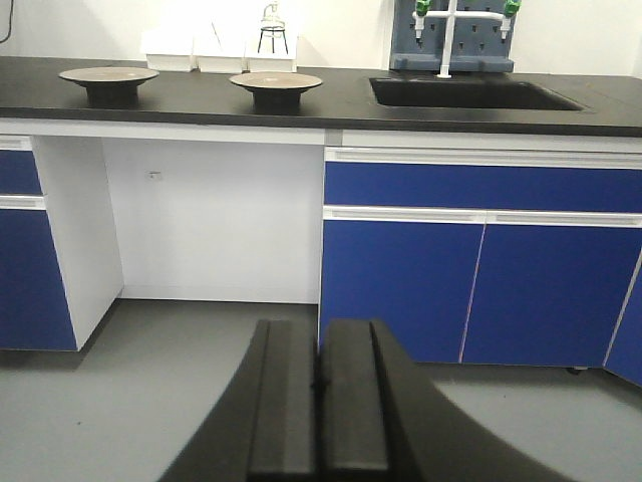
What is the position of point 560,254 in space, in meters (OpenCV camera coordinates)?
(0.592, 0.073, 1.238)

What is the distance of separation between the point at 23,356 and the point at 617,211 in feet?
5.467

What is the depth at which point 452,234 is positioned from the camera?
122.0 cm

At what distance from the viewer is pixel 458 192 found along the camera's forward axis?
1175 mm

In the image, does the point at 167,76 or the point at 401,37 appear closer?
the point at 167,76

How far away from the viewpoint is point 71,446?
120.0 centimetres

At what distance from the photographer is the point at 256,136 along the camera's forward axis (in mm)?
1108

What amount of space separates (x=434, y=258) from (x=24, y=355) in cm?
123.0

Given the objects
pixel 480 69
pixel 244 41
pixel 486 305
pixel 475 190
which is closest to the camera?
pixel 475 190

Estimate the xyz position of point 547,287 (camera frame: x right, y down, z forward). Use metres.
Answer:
(0.577, 0.159, 1.275)

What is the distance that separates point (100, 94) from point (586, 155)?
1.129 metres

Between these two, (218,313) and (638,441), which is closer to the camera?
(638,441)

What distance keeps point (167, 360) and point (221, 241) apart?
405 mm

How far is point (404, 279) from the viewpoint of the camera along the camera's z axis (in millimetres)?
1274

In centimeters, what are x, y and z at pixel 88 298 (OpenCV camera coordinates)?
(-67.6, 21.5, 146.8)

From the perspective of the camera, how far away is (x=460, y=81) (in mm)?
1573

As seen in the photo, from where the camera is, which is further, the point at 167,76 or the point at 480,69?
the point at 480,69

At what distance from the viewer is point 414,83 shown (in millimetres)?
1572

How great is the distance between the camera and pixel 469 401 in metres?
1.359

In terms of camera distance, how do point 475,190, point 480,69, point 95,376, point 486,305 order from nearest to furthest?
1. point 475,190
2. point 486,305
3. point 95,376
4. point 480,69

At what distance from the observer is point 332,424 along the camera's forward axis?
8.4 centimetres

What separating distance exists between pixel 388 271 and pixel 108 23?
1.290 metres

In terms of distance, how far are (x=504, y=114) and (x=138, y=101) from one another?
846 millimetres
